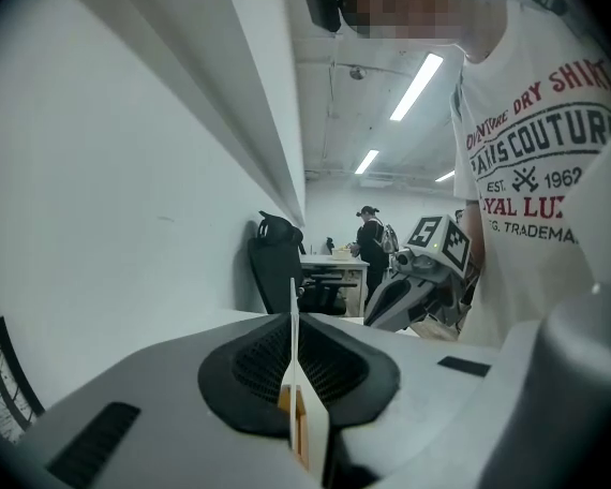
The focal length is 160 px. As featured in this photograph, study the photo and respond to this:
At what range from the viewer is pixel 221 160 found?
458 millimetres

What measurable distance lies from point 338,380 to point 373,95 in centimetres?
303.5

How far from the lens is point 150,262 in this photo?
228 millimetres

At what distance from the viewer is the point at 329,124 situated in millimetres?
2557

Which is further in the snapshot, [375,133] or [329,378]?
[375,133]

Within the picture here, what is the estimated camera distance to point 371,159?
342.5 centimetres

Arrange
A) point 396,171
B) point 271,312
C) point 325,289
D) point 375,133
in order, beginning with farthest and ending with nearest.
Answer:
point 396,171, point 375,133, point 325,289, point 271,312

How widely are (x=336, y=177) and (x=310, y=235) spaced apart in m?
1.997

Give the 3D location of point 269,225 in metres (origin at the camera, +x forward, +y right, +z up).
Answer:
(0.727, -0.165, 0.086)

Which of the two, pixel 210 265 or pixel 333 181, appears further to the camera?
pixel 333 181

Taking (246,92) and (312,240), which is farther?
(312,240)

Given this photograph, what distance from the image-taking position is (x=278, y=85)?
52.1 cm

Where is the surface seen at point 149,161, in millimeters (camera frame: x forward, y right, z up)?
(200, -287, 151)

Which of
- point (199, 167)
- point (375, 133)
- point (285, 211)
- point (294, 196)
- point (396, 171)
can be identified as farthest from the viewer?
point (396, 171)

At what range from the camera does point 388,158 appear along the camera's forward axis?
3.572 m

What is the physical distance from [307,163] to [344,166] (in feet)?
3.480

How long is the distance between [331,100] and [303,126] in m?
0.764

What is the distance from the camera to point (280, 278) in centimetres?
87.6

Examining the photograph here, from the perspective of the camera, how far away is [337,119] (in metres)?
2.402

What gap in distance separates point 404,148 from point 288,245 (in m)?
3.747

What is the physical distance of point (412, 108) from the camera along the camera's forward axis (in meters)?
1.905

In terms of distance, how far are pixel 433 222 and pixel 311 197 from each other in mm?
4829

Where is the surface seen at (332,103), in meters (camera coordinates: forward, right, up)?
(2.016, 0.469, 2.198)
